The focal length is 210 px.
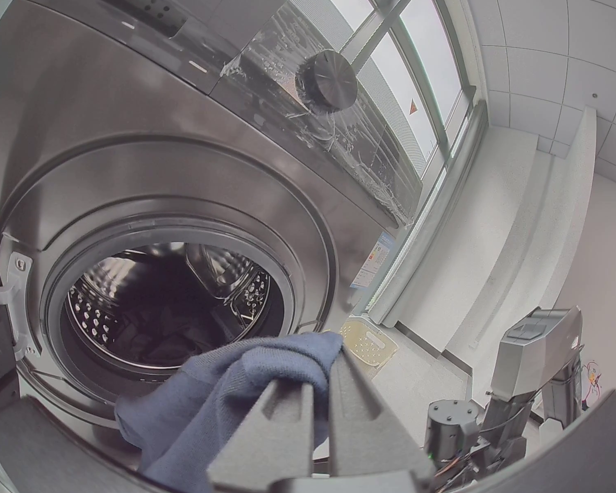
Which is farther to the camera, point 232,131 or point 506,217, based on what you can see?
point 506,217

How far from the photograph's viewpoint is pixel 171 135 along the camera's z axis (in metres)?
0.133

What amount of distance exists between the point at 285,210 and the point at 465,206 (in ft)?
8.107

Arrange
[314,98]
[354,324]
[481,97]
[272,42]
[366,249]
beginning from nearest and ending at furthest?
1. [272,42]
2. [314,98]
3. [366,249]
4. [354,324]
5. [481,97]

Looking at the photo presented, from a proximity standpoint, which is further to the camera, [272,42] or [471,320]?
[471,320]

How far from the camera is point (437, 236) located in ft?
6.822

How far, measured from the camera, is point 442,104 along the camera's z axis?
5.178 feet

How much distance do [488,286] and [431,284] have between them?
2.079ft

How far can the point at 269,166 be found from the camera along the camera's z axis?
0.191 metres

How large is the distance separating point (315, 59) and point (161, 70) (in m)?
0.131

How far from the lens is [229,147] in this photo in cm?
16.3

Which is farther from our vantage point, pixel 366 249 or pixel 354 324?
pixel 354 324

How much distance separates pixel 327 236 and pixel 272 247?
0.078 meters

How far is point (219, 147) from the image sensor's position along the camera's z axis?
15.9 centimetres

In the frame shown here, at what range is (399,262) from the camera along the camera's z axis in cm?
208.8

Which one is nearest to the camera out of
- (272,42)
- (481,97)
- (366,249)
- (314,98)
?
(272,42)

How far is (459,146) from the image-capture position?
186.8cm

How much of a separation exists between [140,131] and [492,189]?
274.9 cm

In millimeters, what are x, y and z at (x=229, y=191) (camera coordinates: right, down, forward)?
(-73, -50, 187)

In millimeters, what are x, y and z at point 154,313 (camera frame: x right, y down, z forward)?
(-302, 138, 363)

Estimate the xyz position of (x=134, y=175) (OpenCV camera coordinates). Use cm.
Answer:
(-13.6, -5.2, 13.3)

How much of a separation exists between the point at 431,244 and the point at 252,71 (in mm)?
2401

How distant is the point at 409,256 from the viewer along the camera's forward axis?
203.5 centimetres
